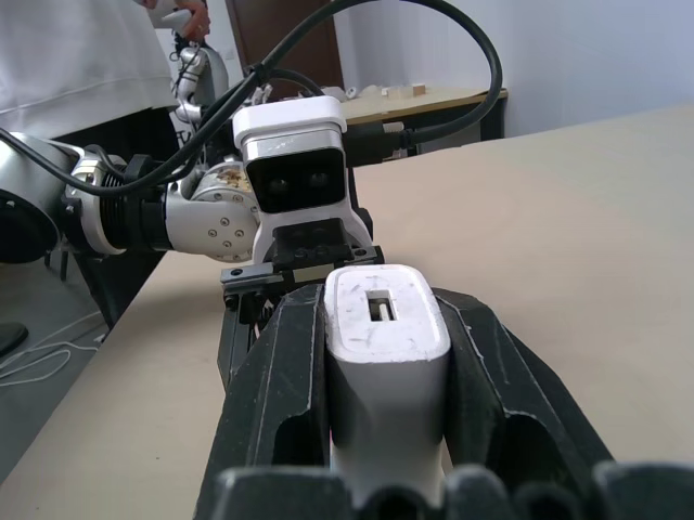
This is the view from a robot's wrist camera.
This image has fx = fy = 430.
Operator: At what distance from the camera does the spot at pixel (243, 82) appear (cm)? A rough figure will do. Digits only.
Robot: 19
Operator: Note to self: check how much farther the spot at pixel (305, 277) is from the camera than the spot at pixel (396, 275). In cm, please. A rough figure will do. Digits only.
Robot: 10
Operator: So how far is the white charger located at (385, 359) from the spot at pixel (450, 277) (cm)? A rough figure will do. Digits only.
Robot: 27
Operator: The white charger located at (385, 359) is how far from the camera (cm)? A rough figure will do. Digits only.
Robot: 7
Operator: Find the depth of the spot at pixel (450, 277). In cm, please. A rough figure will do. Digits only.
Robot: 33
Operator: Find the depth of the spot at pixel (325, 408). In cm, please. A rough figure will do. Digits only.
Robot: 7
